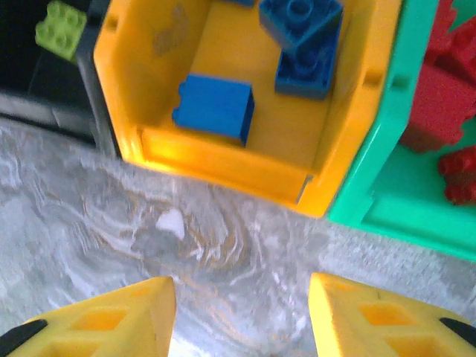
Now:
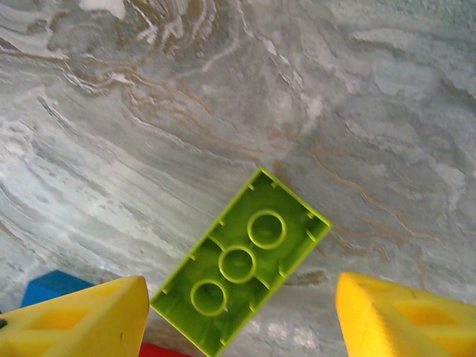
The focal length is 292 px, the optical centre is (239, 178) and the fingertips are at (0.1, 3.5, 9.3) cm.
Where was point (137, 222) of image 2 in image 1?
out of view
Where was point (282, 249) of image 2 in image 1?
out of view
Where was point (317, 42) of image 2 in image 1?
[306, 279]
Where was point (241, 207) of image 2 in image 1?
out of view
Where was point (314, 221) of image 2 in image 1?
out of view
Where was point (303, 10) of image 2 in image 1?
[300, 257]
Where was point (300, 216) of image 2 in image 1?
out of view
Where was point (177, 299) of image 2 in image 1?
out of view
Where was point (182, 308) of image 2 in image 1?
out of view
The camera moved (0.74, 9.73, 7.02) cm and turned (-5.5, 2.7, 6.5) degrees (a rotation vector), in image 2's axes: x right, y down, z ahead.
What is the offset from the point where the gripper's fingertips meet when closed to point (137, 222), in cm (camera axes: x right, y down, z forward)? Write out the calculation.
In image 1: out of view, so can't triangulate
Estimated depth ≈ 12.7 cm
Right of the camera = (x − centre x) × depth ÷ focal length = (137 − 239) × 12.7 ÷ 292 = -4.4 cm
Down from the camera = (y − centre y) × depth ÷ focal length = (222 − 178) × 12.7 ÷ 292 = 1.9 cm
From the fingertips = (right, down, depth) − fingertips = (-4.4, 1.9, 12.7) − (0.1, 3.5, 9.3) = (-4.5, -1.6, 3.4) cm
Between the fingers? no
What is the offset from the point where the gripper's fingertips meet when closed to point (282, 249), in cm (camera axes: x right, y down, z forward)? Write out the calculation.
In image 1: out of view, so can't triangulate
Estimated depth ≈ 10.5 cm
Right of the camera = (x − centre x) × depth ÷ focal length = (282 − 239) × 10.5 ÷ 292 = 1.5 cm
Down from the camera = (y − centre y) × depth ÷ focal length = (249 − 178) × 10.5 ÷ 292 = 2.6 cm
From the fingertips = (right, down, depth) − fingertips = (1.5, 2.6, 10.5) − (0.1, 3.5, 9.3) = (1.4, -0.9, 1.2) cm
Between the fingers? maybe
